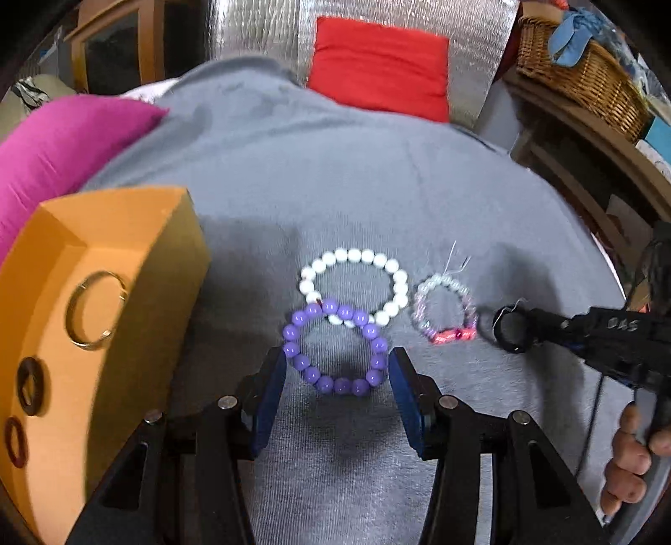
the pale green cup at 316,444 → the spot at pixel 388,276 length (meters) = Pale green cup not found
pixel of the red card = Not in this picture
